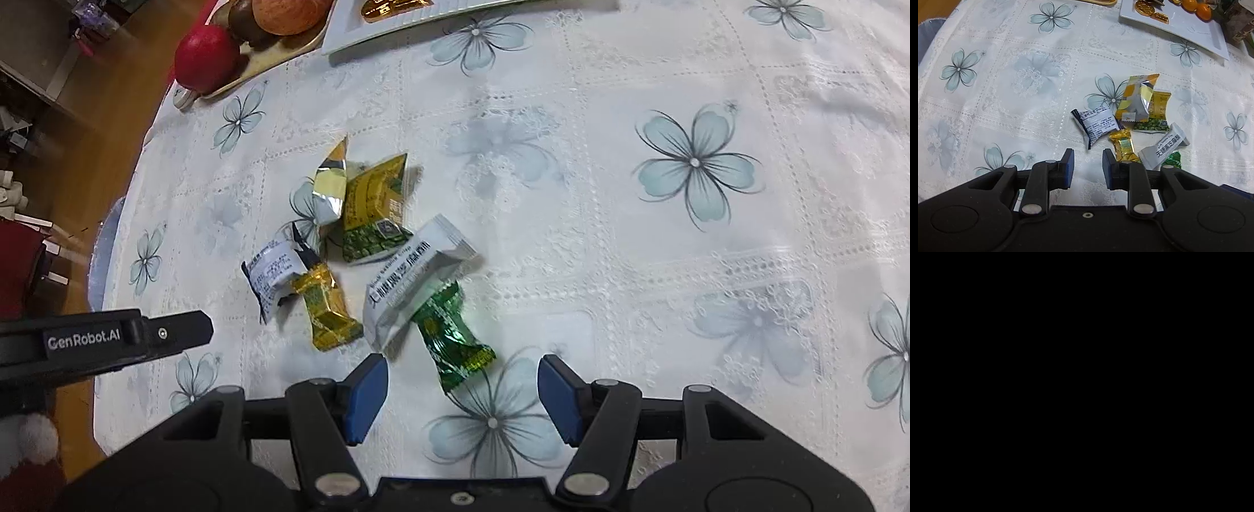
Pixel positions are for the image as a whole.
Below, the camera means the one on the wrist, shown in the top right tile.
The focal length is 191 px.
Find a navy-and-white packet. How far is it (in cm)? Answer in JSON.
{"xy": [1098, 125], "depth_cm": 22.4}
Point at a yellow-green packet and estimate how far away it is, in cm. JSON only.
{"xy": [1158, 112], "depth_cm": 24.1}
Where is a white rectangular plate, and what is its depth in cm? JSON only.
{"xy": [1176, 25], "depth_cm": 33.2}
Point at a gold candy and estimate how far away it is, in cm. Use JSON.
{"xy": [1124, 147], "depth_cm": 23.0}
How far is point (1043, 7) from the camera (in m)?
0.305
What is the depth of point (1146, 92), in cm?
23.8
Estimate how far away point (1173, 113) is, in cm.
27.1
